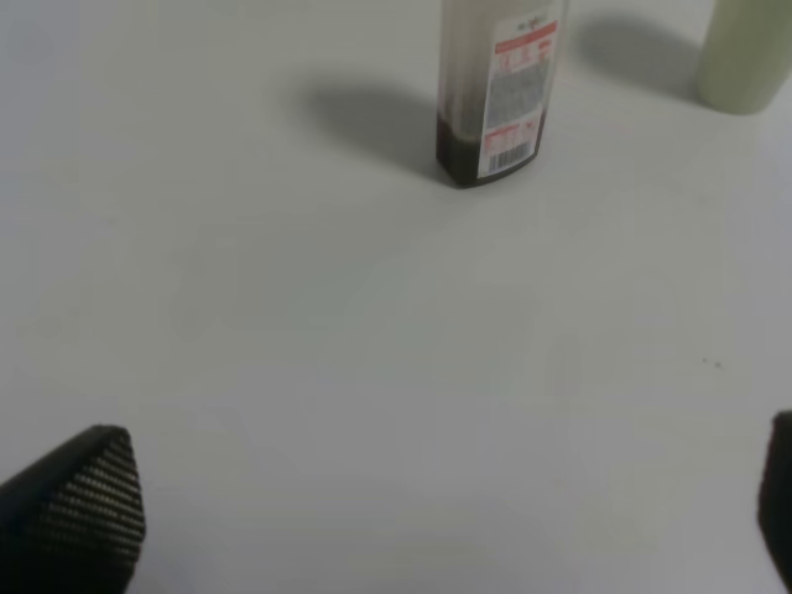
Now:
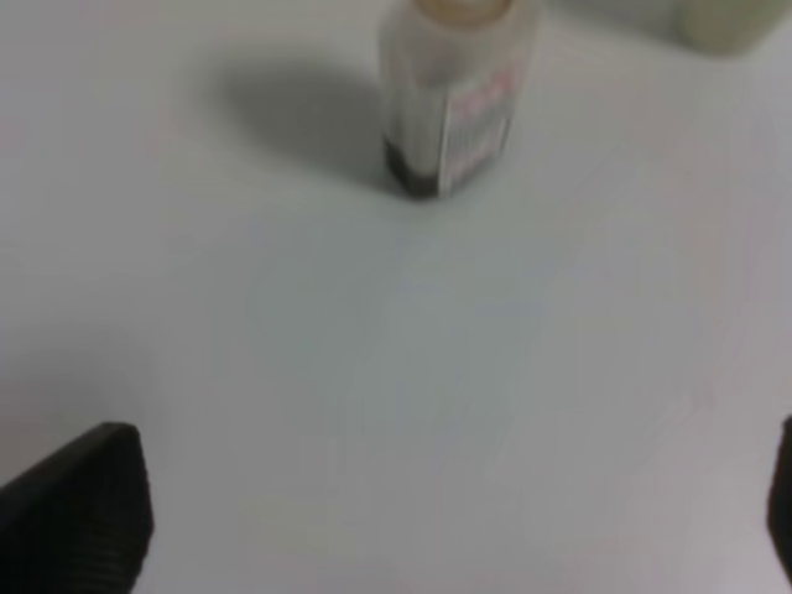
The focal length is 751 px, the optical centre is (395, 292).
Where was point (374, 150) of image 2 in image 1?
[431, 143]
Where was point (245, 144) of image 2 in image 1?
[326, 129]
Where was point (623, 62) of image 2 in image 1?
[646, 109]
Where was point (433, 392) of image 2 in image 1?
[456, 310]
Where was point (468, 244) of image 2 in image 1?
[501, 211]
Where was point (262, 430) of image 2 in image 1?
[301, 318]
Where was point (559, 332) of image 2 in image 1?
[575, 280]
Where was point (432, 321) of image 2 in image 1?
[463, 259]
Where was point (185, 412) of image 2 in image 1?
[237, 298]
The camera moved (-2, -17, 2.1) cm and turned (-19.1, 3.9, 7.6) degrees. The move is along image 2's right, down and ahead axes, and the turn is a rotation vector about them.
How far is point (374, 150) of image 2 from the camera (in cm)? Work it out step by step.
In image 1: (431, 143)
Lens distortion: small
Corrected for the turn = (431, 143) rotated by (19.1, -3.9, -7.6) degrees = (340, -147)
Disparity in y = -147 - 150 = -297 px
Pixels from centre = -147 - 292 = -439 px
Depth = (focal length * move down - pixels from centre * move ahead) / disparity = (751 * (-17) - (-439) * 2.1) / (-297) = (-12767 - (-921.9)) / (-297) = -11845.1 / (-297) = 39.9 cm
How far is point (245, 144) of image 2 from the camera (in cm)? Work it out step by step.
In image 1: (326, 129)
Lens distortion: small
Corrected for the turn = (326, 129) rotated by (19.1, -3.9, -7.6) degrees = (217, -151)
Disparity in y = -151 - 144 = -295 px
Pixels from centre = -151 - 292 = -443 px
Depth = (focal length * move down - pixels from centre * move ahead) / disparity = (751 * (-17) - (-443) * 2.1) / (-295) = (-12767 - (-930.3)) / (-295) = -11836.7 / (-295) = 40.1 cm
